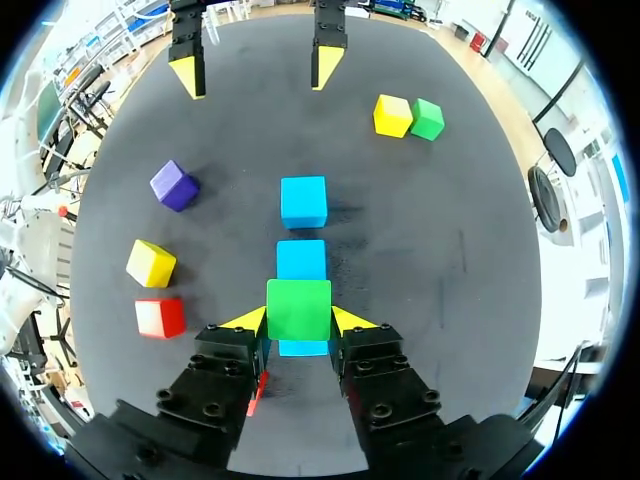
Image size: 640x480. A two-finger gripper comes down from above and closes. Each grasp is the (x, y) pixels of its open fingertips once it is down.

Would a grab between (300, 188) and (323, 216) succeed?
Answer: No

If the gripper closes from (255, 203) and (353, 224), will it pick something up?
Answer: Yes

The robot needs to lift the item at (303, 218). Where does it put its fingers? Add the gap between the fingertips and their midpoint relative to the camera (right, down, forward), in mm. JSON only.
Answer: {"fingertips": [[270, 209], [338, 208]], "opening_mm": 52, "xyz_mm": [-2, -18, 160]}

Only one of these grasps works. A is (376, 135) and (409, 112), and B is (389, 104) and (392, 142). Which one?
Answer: B

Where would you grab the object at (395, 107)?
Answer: [[359, 100], [406, 152]]

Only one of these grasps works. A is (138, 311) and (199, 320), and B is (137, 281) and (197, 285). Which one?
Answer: A

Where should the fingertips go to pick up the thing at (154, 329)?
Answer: [[146, 292], [166, 346]]

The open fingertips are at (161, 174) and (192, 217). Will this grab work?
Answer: Yes

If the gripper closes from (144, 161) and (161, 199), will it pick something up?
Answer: No

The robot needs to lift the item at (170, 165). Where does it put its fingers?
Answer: [[169, 219], [199, 168]]

